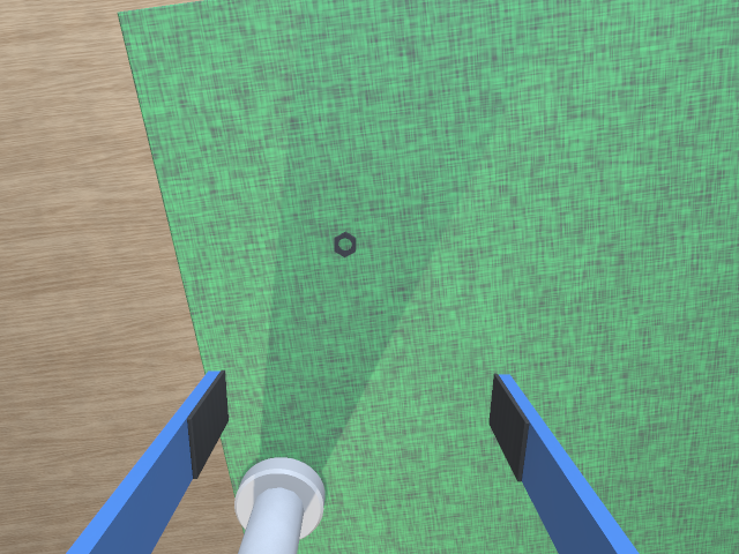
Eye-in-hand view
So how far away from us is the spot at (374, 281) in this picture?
15.1 inches
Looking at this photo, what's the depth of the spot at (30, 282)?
42.5 inches
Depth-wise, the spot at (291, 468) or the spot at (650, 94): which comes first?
the spot at (650, 94)
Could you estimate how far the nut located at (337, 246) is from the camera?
14.3 inches
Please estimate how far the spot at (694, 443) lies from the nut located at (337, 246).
16.6 inches
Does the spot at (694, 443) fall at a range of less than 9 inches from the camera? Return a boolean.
false
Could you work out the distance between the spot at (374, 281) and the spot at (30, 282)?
44.5 inches
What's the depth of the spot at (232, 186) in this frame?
14.2 inches
